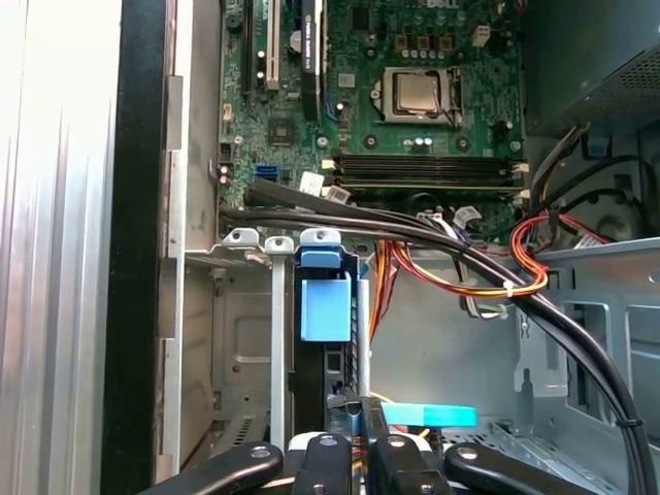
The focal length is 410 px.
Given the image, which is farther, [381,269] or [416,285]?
[416,285]

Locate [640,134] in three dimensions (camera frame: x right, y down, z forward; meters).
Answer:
(0.258, -0.099, 0.335)

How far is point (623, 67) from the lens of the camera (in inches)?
9.30

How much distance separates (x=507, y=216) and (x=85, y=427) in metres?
0.37

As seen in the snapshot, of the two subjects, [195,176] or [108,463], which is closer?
[108,463]

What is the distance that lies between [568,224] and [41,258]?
0.41m

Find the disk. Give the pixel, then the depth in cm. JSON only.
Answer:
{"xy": [328, 372], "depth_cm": 17.5}

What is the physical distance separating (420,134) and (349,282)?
196mm

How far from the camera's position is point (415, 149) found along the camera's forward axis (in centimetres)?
32.5

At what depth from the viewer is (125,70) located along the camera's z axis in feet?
0.53

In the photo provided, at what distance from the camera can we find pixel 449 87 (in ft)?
1.08

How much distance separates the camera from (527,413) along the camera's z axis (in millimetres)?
320

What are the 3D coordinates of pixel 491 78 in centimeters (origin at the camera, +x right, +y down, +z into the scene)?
(13.3, -14.4, 33.5)

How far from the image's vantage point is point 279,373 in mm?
173

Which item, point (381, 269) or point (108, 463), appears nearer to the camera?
point (108, 463)

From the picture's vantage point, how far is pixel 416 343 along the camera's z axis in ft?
1.08

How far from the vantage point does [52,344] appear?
0.32 meters

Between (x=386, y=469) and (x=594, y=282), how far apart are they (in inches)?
8.47
